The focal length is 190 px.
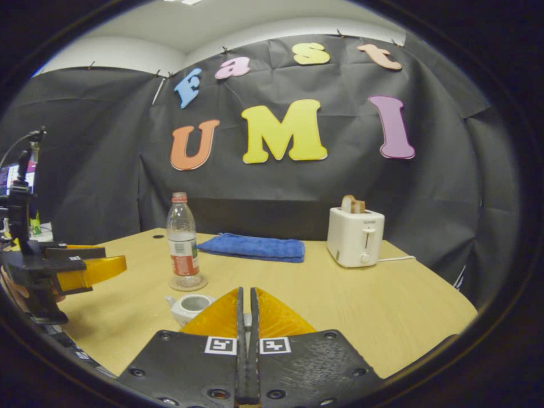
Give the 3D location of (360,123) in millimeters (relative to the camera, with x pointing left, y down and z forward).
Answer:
(-361, -362, 596)

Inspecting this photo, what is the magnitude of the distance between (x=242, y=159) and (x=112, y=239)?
98.5cm

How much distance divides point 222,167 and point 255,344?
845mm

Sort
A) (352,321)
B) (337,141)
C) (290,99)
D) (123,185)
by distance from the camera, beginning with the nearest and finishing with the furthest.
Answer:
(352,321), (337,141), (290,99), (123,185)

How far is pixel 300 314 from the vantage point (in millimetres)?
267

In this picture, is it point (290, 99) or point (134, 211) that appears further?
point (134, 211)

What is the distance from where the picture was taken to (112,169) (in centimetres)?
80.0

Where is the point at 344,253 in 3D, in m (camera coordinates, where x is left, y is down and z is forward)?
(-0.203, 0.152, 0.456)

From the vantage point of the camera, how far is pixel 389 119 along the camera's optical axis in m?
0.528

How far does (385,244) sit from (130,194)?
1.428 metres

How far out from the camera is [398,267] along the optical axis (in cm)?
40.0

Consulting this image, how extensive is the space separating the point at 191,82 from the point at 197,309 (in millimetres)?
1459

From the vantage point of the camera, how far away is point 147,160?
3.068 ft

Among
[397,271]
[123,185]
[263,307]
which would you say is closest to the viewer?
[263,307]

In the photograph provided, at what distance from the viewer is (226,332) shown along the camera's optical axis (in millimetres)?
70

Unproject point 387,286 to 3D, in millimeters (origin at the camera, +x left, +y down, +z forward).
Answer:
(-278, 211, 318)

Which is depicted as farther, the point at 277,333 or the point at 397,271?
the point at 397,271

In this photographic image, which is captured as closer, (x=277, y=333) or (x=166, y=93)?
(x=277, y=333)

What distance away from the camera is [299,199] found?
2.328ft

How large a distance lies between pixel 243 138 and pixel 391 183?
67.6 centimetres

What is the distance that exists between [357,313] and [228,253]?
44.9 centimetres

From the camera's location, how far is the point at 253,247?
58.4 cm

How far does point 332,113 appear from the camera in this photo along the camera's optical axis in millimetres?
646
